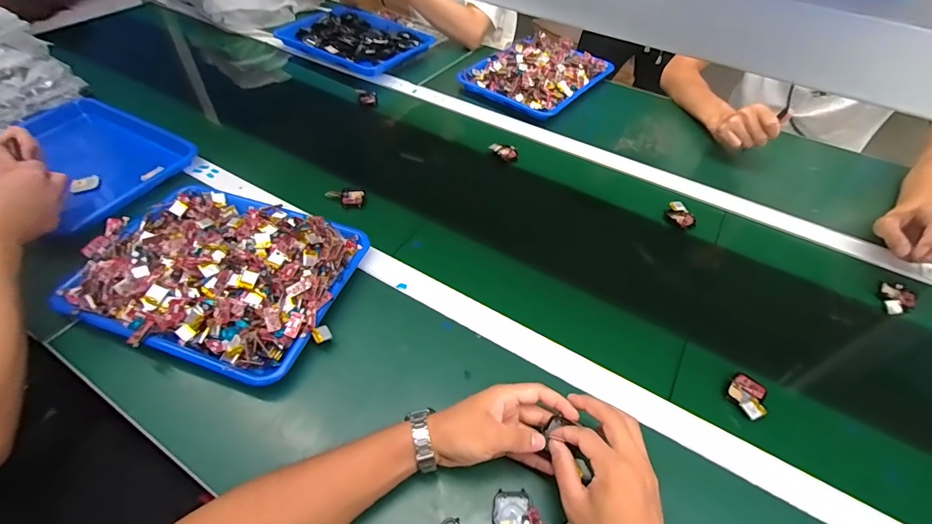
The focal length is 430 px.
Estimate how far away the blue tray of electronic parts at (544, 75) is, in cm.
95.9
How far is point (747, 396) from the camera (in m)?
0.50
